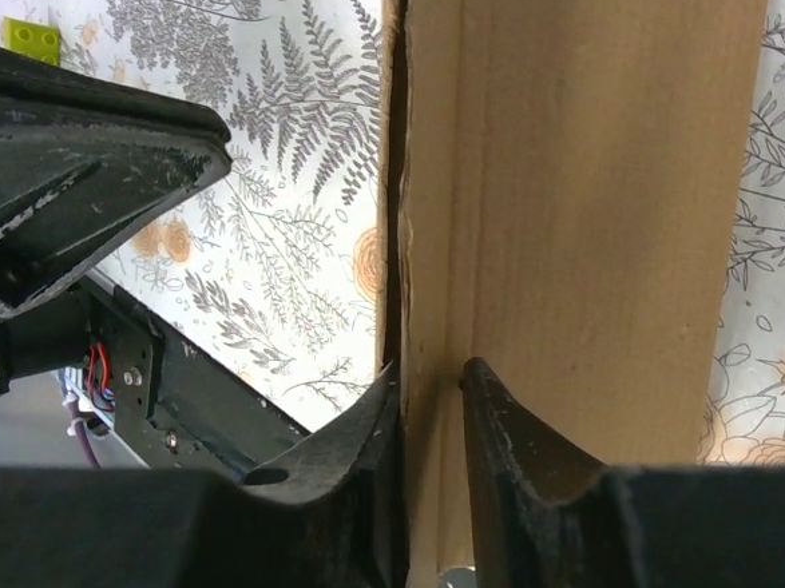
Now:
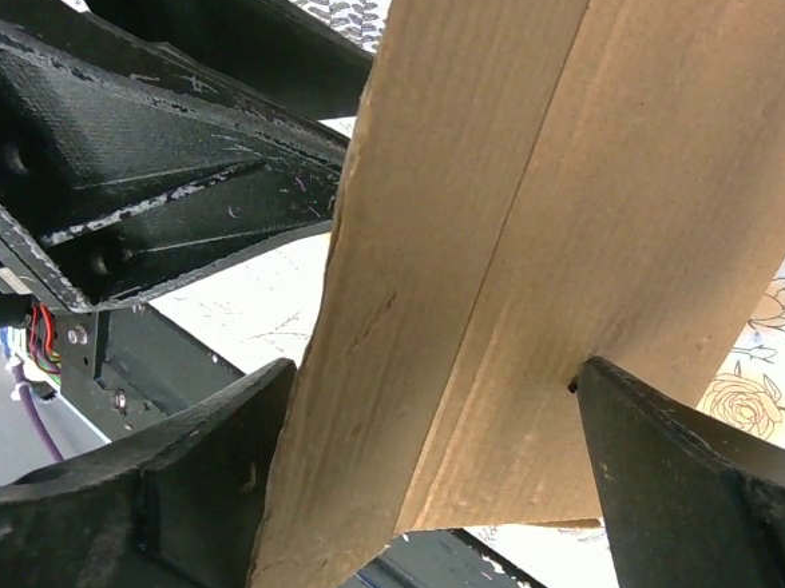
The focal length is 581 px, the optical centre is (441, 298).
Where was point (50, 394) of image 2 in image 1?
[104, 431]
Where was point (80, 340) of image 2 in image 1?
[135, 381]
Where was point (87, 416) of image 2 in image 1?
[139, 453]
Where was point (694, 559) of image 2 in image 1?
on the gripper
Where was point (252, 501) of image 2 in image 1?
on the gripper
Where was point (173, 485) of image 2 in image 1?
on the gripper
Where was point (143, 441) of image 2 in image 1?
on the gripper
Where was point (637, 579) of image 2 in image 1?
on the gripper
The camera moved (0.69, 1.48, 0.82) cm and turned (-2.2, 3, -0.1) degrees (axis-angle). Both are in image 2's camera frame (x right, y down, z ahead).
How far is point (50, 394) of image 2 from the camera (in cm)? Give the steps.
Same point in image 1: (104, 431)
Lens distortion: small
Corrected for the turn = (104, 431) rotated by (2.2, -3, 0.1) degrees = (65, 411)
Disparity in y = 411 − 394 = 17 px
Pixels from centre = 411 − 298 = 113 px
Depth = (focal length × move down − pixels from centre × move ahead) ÷ disparity = (581 × 1.48 − 113 × 0.82) ÷ 17 = (859.88 − 92.66) ÷ 17 = 767.22 ÷ 17 = 45.1 cm
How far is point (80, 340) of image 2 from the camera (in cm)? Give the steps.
Same point in image 1: (135, 381)
Lens distortion: small
Corrected for the turn = (135, 381) rotated by (2.2, -3, 0.1) degrees = (96, 360)
Disparity in y = 360 − 340 = 20 px
Pixels from centre = 360 − 298 = 62 px
Depth = (focal length × move down − pixels from centre × move ahead) ÷ disparity = (581 × 1.48 − 62 × 0.82) ÷ 20 = (859.88 − 50.84) ÷ 20 = 809.04 ÷ 20 = 40.5 cm
